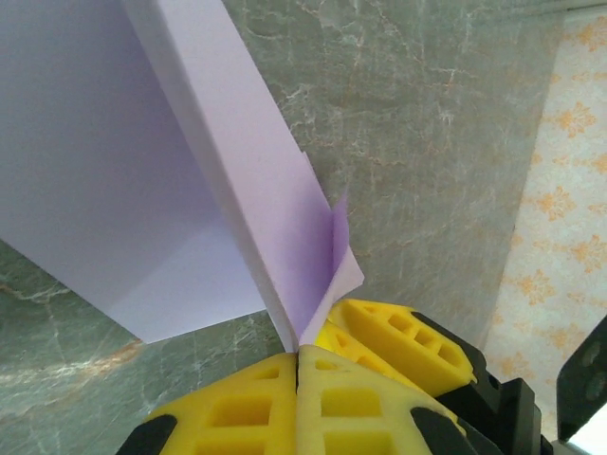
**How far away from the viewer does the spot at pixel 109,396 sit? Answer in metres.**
It's 0.117 metres away.

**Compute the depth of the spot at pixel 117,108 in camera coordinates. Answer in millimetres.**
About 97 millimetres from the camera.

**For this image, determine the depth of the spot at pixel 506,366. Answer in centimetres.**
Approximately 61.9 centimetres.

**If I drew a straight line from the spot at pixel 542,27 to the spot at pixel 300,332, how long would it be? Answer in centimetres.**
Just about 52.6 centimetres.

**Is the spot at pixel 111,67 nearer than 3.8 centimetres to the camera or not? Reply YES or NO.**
NO

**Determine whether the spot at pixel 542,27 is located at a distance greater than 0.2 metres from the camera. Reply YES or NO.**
YES

